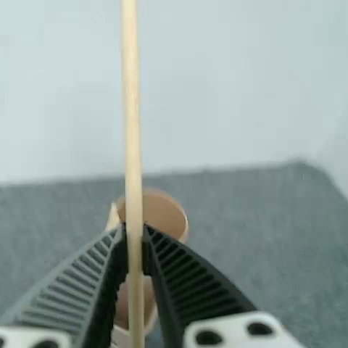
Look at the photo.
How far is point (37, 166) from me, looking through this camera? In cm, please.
Roughly 55.9cm
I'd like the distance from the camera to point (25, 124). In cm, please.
Roughly 50.3cm
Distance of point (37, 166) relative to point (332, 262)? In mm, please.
Roughly 537mm
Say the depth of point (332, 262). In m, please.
Roughly 0.594m
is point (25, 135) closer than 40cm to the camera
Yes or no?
No
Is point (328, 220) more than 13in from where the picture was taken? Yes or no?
Yes
